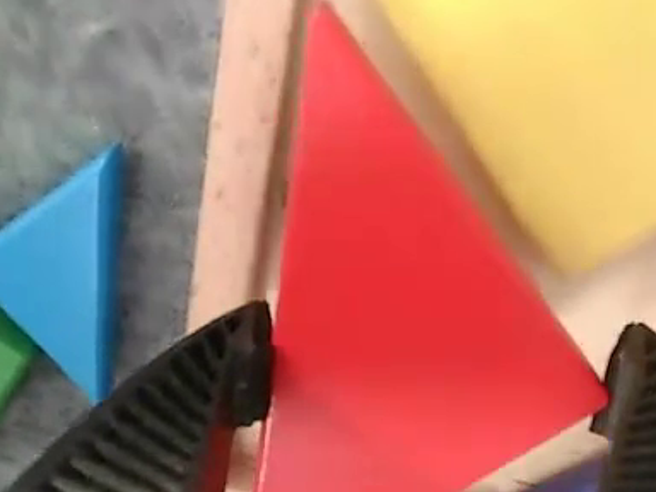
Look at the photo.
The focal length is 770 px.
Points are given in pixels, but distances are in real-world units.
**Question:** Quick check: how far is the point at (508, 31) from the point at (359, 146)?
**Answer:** 3.2 cm

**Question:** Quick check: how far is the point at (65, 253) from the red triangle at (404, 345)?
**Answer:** 6.0 cm

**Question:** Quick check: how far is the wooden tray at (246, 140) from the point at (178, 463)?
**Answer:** 5.2 cm

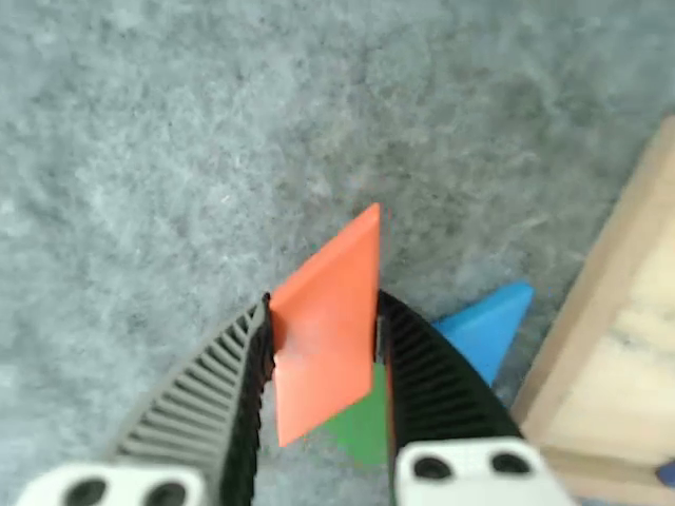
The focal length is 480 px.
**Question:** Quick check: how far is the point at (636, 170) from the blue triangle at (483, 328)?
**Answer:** 5.1 cm

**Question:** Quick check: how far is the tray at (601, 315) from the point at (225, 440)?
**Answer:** 9.5 cm

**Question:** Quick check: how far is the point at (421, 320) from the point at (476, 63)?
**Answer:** 5.7 cm

